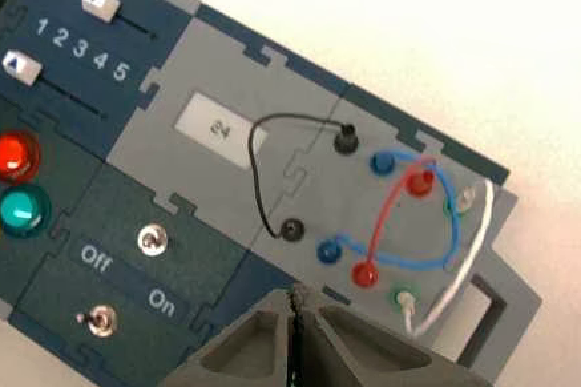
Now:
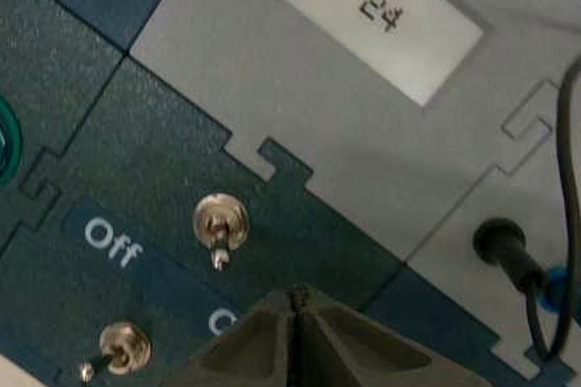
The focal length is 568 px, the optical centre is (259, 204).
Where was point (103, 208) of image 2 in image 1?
[92, 239]
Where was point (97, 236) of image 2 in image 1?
[88, 255]
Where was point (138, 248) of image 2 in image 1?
[110, 259]
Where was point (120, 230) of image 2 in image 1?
[100, 251]
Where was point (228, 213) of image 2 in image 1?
[156, 234]
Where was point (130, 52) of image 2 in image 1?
[106, 160]
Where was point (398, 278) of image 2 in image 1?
[247, 258]
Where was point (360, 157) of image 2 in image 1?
[219, 197]
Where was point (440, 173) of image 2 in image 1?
[258, 200]
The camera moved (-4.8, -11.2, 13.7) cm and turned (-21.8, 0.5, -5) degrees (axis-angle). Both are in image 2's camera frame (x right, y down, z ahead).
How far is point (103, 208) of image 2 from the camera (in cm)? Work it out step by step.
Same point in image 1: (92, 239)
Lens distortion: small
Corrected for the turn = (92, 239) rotated by (21.8, -0.5, 5) degrees = (84, 0)
Shift in y = 0 - 208 = -208 px
Pixels from centre = 0 - 204 = -204 px
Depth = (focal length * move down - pixels from centre * move ahead) / shift = (568 * (-11.2) - (-204) * 13.7) / (-208) = (-6361.6 - (-2794.8)) / (-208) = -3566.8 / (-208) = 17.1 cm
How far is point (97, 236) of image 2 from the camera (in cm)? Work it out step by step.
Same point in image 1: (88, 255)
Lens distortion: small
Corrected for the turn = (88, 255) rotated by (21.8, -0.5, 5) degrees = (81, 17)
Shift in y = 17 - 236 = -219 px
Pixels from centre = 17 - 204 = -187 px
Depth = (focal length * move down - pixels from centre * move ahead) / shift = (568 * (-11.2) - (-187) * 13.7) / (-219) = (-6361.6 - (-2561.9)) / (-219) = -3799.7 / (-219) = 17.4 cm
